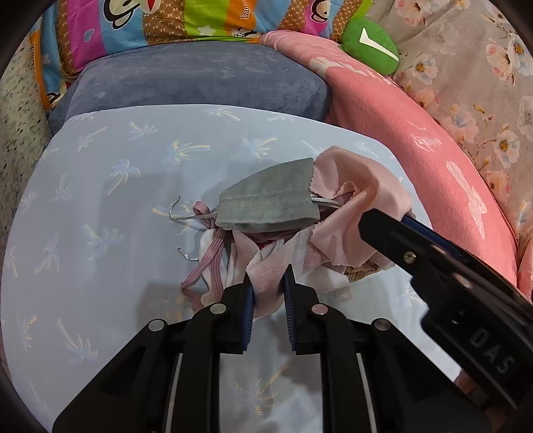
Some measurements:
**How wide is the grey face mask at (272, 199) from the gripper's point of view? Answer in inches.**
2.6 in.

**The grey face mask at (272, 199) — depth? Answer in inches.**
5.5 in.

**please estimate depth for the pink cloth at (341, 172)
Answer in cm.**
13.4 cm.

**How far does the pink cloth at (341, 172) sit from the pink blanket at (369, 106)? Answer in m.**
0.452 m.

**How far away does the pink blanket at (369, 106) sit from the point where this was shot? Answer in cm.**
43.7 cm.

